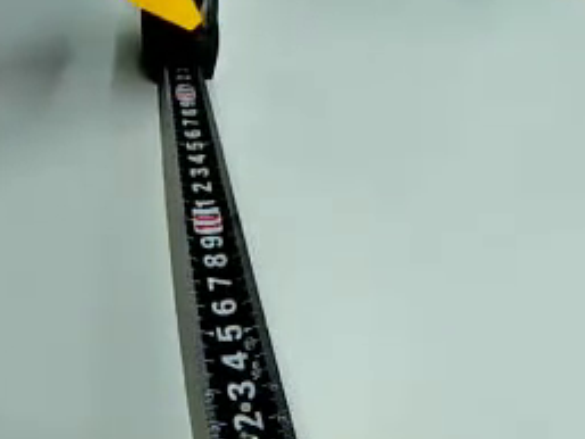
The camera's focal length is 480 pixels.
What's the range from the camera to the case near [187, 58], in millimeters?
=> Roughly 260 millimeters
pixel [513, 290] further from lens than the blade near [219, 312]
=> Yep
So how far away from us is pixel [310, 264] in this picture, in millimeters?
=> Roughly 183 millimeters
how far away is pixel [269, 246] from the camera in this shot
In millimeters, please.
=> Roughly 187 millimeters
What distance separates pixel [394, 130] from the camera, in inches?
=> Roughly 10.1 inches
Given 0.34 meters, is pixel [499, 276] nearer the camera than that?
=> Yep
